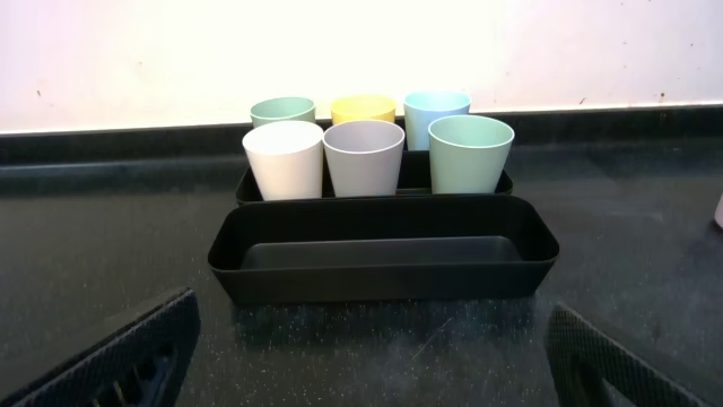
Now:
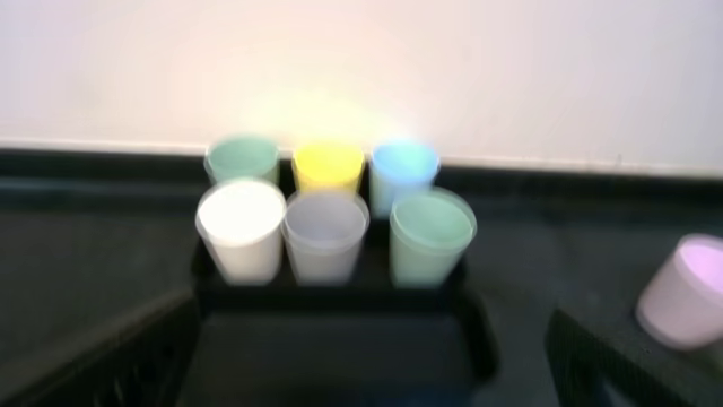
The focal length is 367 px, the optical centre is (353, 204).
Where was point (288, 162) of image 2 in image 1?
[324, 119]
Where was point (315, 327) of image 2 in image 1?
[360, 243]
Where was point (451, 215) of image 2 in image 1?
[488, 125]
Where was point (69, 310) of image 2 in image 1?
[126, 242]
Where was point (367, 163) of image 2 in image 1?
[403, 113]
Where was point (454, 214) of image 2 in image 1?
[491, 123]
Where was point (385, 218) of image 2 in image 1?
[424, 151]
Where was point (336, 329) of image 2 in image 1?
[381, 244]
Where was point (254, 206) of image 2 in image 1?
[294, 134]
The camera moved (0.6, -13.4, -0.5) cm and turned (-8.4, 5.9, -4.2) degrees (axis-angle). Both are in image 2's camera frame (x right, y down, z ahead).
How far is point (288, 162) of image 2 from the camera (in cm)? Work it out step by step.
Match in image 1: (324, 119)
Lens distortion: small
Without the rotation = (324, 119) rotated by (8.4, -5.9, 4.2) degrees = (292, 55)
Parallax in y = 55 − 162 = -107 px
Pixels from centre = 55 − 204 = -149 px
Depth = (focal length × move down − pixels from centre × move ahead) ÷ parallax = (367 × (-13.4) − (-149) × (-0.5)) ÷ (-107) = (-4917.8 − 74.5) ÷ (-107) = -4992.3 ÷ (-107) = 46.7 cm
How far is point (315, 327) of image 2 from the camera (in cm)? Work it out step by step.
Match in image 1: (360, 243)
Lens distortion: small
Without the rotation = (360, 243) rotated by (8.4, -5.9, 4.2) degrees = (321, 188)
Parallax in y = 188 − 327 = -139 px
Pixels from centre = 188 − 204 = -16 px
Depth = (focal length × move down − pixels from centre × move ahead) ÷ parallax = (367 × (-13.4) − (-16) × (-0.5)) ÷ (-139) = (-4917.8 − 8) ÷ (-139) = -4925.8 ÷ (-139) = 35.4 cm
